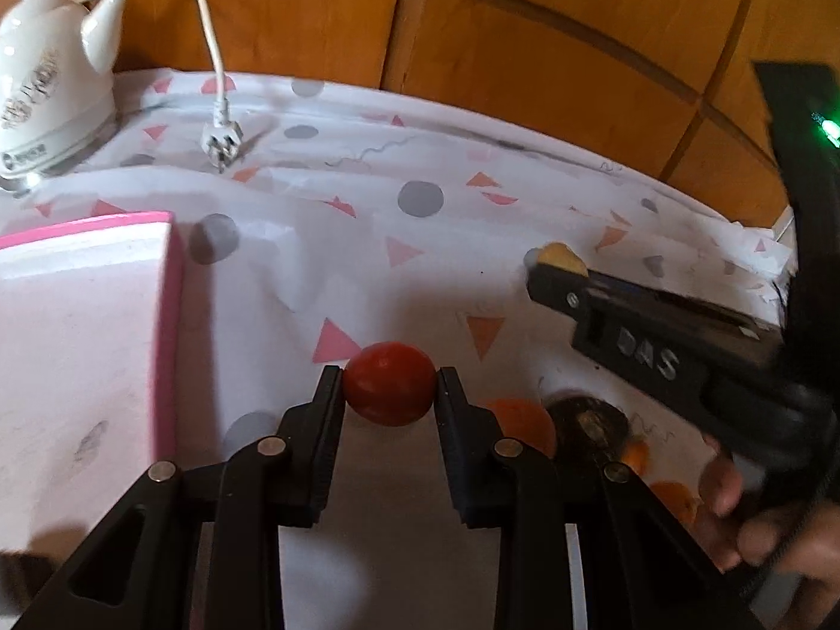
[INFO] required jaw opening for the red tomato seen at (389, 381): 30 millimeters.
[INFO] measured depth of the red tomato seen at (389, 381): 110 millimeters.
